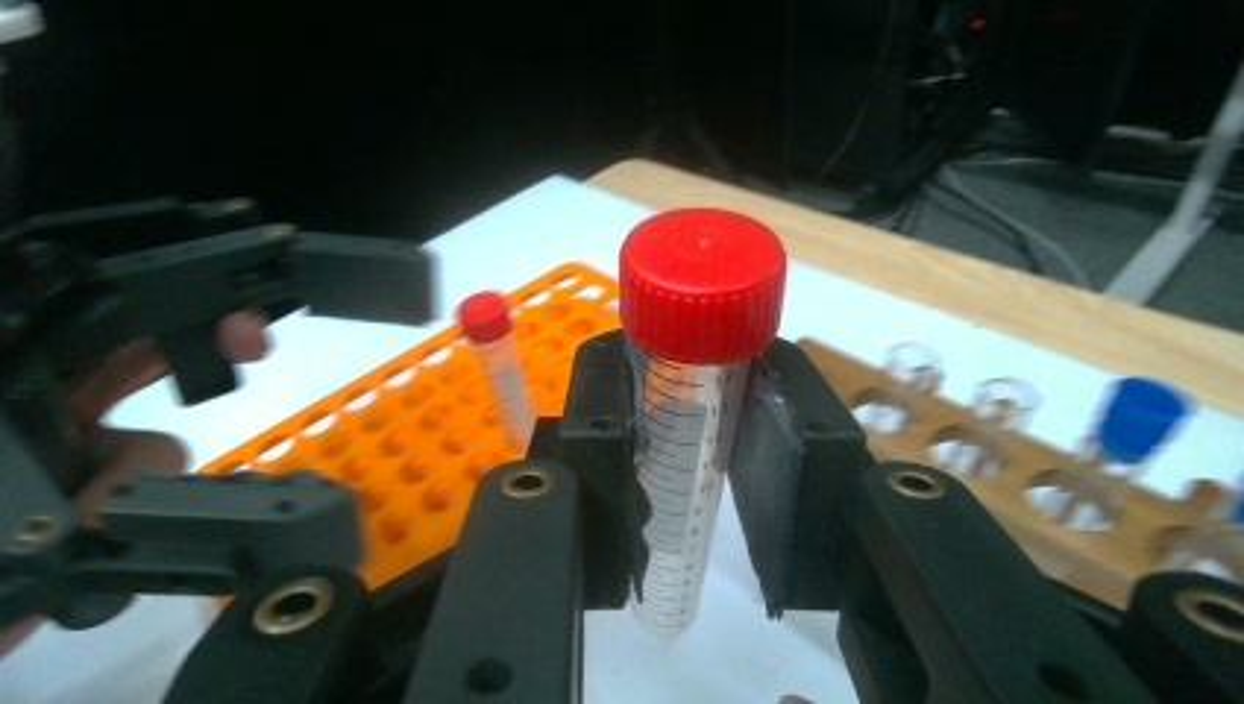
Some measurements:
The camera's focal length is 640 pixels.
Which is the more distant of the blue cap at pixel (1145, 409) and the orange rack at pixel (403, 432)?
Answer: orange rack
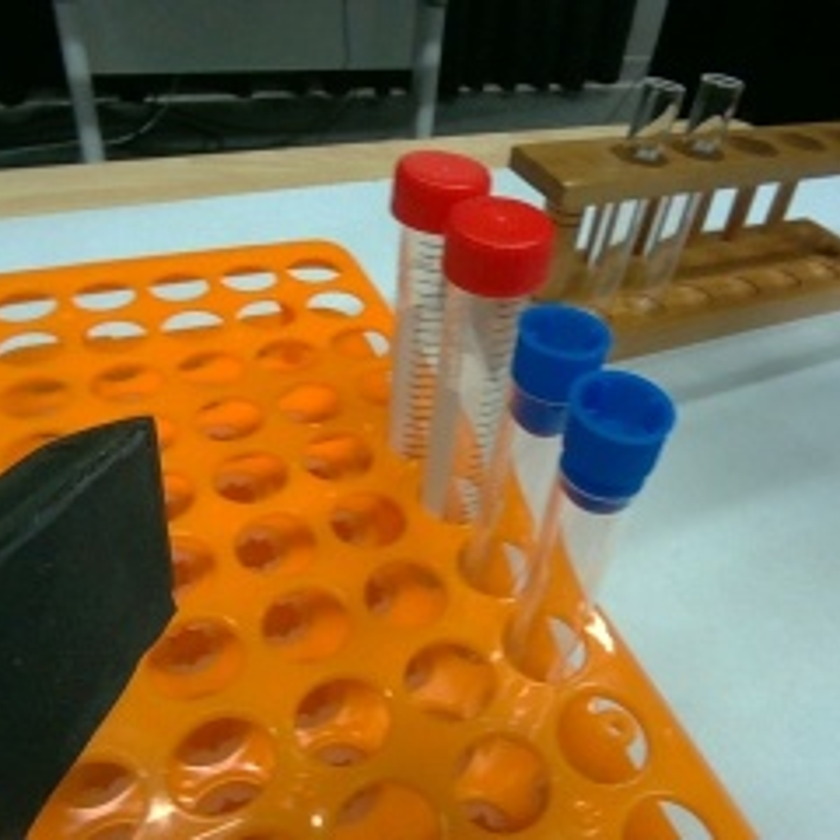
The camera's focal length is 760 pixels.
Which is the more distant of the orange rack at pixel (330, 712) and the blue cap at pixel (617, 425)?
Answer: orange rack
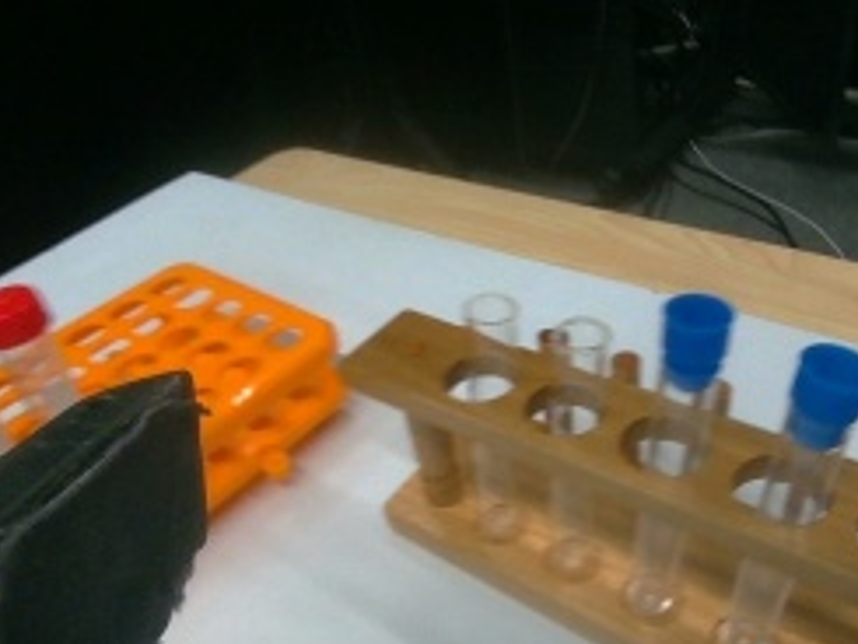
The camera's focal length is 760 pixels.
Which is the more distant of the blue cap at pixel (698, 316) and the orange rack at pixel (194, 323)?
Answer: orange rack
